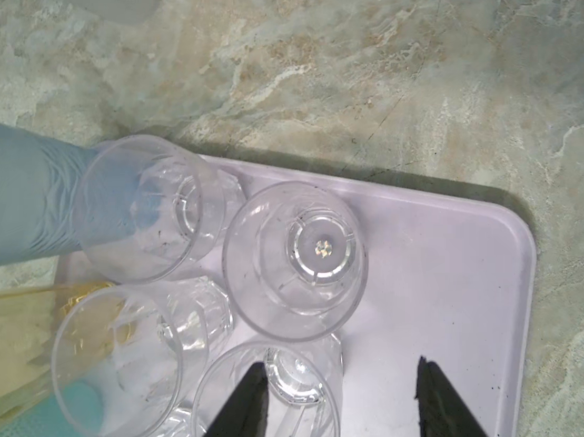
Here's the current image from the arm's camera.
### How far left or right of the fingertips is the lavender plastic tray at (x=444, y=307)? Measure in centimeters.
8.1 cm to the right

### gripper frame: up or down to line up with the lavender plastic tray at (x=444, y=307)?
Down

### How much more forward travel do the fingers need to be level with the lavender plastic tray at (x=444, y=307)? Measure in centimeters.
Approximately 13.7 cm

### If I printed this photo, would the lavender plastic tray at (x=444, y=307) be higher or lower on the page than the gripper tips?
Higher

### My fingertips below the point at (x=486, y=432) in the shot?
No

